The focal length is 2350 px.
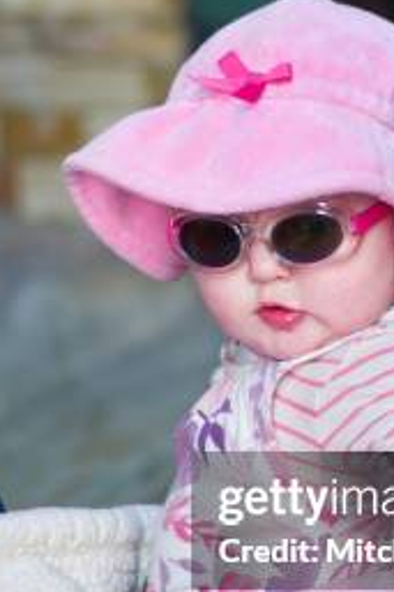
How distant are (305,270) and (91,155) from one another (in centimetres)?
16

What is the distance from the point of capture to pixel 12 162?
3664 millimetres

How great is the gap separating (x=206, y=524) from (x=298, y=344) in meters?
0.13

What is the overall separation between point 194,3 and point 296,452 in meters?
2.13

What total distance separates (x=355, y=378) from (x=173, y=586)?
0.61ft

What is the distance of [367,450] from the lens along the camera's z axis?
1.35 m

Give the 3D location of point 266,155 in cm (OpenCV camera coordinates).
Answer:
(4, -8, 137)

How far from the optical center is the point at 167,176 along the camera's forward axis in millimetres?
1408

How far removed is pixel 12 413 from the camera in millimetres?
2840

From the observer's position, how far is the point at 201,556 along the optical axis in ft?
4.74

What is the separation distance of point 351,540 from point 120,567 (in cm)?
21

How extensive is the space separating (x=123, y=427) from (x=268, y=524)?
140 cm

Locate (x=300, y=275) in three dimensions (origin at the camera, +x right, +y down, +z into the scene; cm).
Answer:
(6, -1, 139)

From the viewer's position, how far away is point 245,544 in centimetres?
142

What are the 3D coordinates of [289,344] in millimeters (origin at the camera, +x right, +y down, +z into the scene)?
(56, 29, 1414)

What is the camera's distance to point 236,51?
4.70ft

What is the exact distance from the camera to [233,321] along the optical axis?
142cm

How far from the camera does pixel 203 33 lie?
3.44 meters
